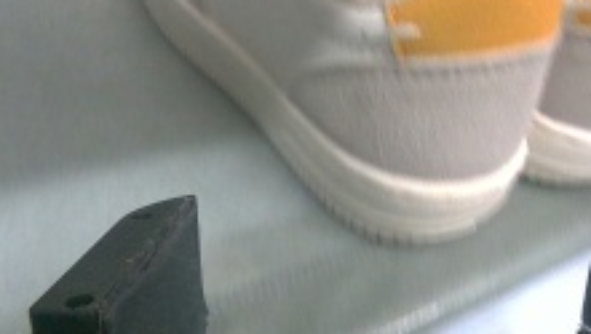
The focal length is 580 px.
The point at (346, 217) has a depth from the camera of 15.2 cm.
A straight line from the point at (207, 172) to the point at (346, 217) would be 3.9 cm long.
Along the camera's viewing axis, the point at (525, 86) is 13.2 cm out.
Looking through the camera, the point at (405, 207) is about 14.3 cm away.
The distance between the lens and the point at (207, 172) is 15.6 cm.
The point at (442, 193) has a depth from the camera of 14.0 cm.
